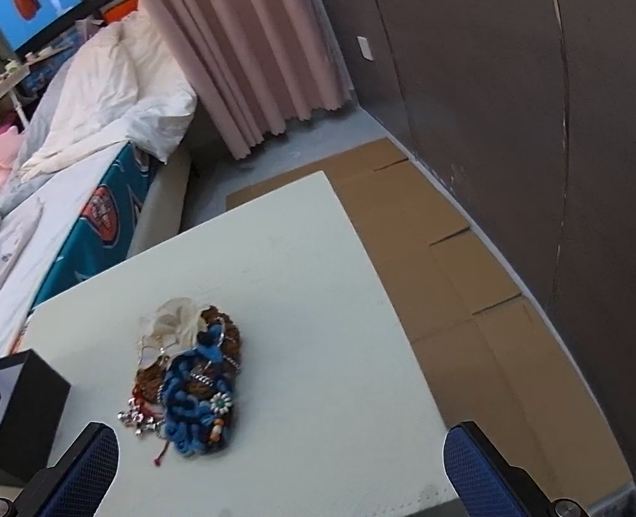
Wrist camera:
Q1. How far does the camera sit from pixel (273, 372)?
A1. The depth is 0.254 m.

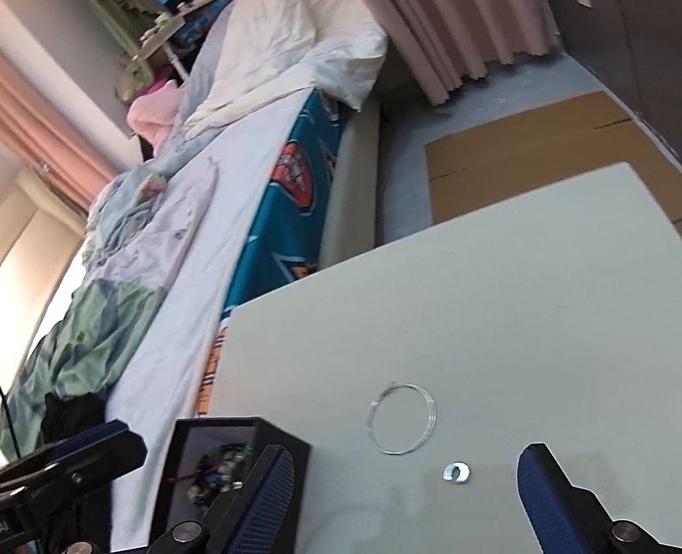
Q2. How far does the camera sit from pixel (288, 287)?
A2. The depth is 0.427 m.

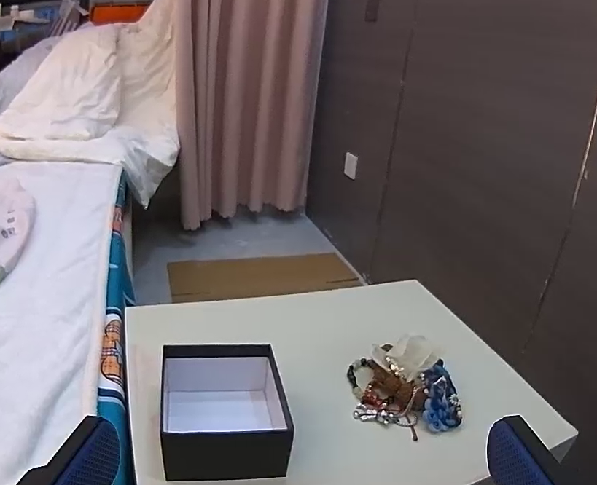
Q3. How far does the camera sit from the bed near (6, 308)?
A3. The depth is 0.508 m.

